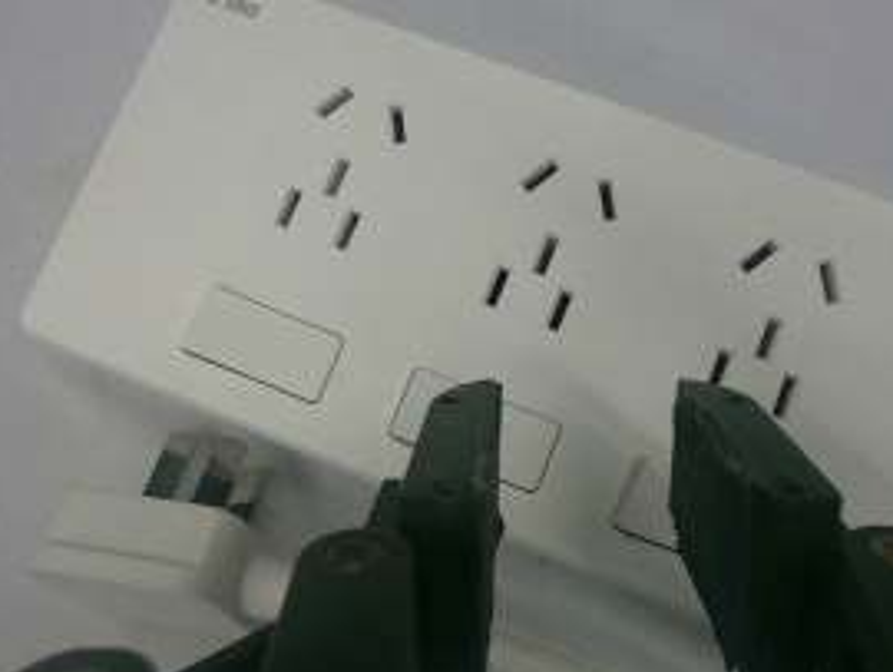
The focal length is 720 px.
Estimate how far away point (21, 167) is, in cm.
17.1
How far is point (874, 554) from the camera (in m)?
0.069
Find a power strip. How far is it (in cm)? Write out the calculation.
Pixel: (382, 223)
Endpoints: (551, 553), (700, 136)
Size in the image = √((700 - 551)² + (553 - 136)²) = 443 px
Real size ≈ 8.4 cm
Depth = focal length × real size / size in the image = 720 × 8.4 / 443 = 13.7 cm
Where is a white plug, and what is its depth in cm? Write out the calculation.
Pixel: (147, 554)
Endpoints: (57, 517), (260, 542)
Size in the image = √((260 - 57)² + (542 - 517)²) = 205 px
Real size ≈ 3.4 cm
Depth = focal length × real size / size in the image = 720 × 3.4 / 205 = 11.9 cm
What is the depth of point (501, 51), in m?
0.168
